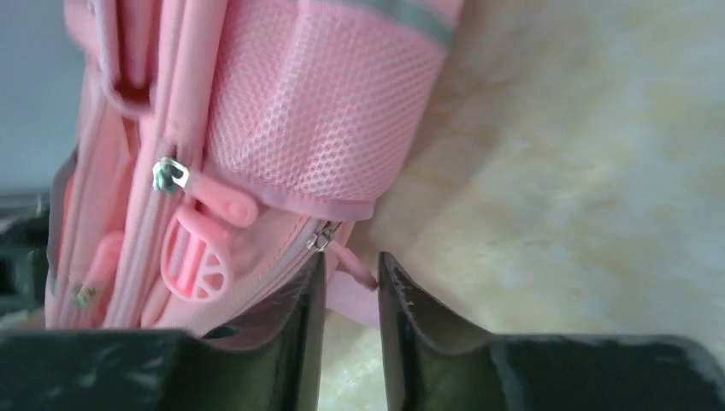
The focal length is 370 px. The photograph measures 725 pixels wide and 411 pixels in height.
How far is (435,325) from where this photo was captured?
0.079 m

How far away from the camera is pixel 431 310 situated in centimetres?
8.8

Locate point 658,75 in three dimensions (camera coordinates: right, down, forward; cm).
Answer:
(11.9, -5.3, 14.7)

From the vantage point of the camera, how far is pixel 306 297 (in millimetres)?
96

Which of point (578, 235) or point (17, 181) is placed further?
point (17, 181)

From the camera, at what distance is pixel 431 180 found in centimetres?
21.7

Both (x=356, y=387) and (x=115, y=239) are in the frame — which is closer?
(x=115, y=239)

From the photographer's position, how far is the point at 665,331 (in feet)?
0.505

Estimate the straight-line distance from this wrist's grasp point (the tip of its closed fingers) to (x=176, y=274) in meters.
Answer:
0.073

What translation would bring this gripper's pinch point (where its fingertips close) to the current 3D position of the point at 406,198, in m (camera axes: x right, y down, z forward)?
(0.031, -0.027, 0.080)

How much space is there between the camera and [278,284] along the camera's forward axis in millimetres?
160

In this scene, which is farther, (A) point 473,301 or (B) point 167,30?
(A) point 473,301

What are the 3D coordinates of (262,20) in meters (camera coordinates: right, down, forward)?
(-0.034, -0.064, 0.125)

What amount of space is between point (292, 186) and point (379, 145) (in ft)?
0.115

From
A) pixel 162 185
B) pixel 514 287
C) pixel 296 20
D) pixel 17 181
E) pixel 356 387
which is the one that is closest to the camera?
pixel 296 20

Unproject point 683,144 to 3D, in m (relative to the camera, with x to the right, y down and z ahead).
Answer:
(0.126, -0.025, 0.144)

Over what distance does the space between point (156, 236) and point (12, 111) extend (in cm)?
60.5

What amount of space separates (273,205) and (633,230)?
0.152 metres

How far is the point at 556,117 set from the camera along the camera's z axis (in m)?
0.172

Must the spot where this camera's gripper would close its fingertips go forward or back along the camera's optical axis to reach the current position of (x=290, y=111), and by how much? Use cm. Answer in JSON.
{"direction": "back", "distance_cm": 2.3}

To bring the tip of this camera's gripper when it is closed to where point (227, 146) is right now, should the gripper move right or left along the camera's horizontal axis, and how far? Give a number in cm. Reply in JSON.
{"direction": "left", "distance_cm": 4.6}

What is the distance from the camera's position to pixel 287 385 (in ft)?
0.219

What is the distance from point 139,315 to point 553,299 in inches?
7.91

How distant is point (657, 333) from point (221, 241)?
0.606ft

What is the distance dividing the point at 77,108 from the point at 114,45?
23.66 inches

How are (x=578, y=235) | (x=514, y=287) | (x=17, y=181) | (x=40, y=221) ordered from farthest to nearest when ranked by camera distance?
(x=17, y=181)
(x=40, y=221)
(x=514, y=287)
(x=578, y=235)

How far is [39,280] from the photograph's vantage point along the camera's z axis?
1.138 ft
